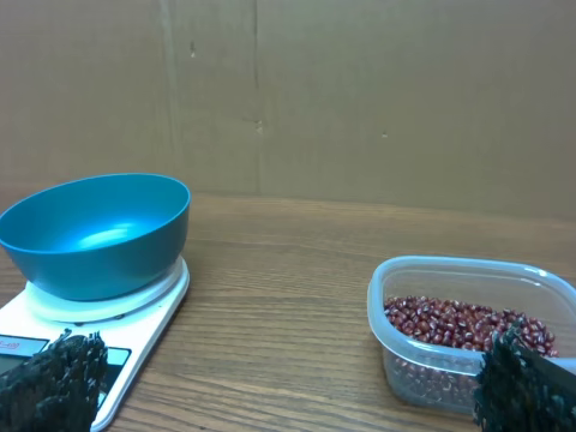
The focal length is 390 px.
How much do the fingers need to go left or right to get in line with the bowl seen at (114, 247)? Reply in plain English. The side offset from the fingertips to the bowl seen at (114, 247) works out to 144mm left.
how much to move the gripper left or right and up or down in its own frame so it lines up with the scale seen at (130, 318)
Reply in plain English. The in-plane displacement from the gripper axis to the scale seen at (130, 318) amounts to 147mm left and 153mm down.
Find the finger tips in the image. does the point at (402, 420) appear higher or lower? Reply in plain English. In the image, the point at (402, 420) appears lower than the finger tips.
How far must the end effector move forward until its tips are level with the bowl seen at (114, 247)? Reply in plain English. In the gripper's forward direction, the gap from the tips to the bowl seen at (114, 247) measures 193mm.
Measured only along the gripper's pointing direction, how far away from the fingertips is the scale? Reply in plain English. The forward distance from the fingertips along the gripper's pointing direction to the scale is 198mm.
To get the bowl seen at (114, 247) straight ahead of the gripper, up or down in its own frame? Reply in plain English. For pointing at the bowl seen at (114, 247), the required vertical shift in the gripper's own frame is down.
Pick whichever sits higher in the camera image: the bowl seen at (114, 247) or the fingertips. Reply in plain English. The bowl seen at (114, 247) is higher in the camera image.
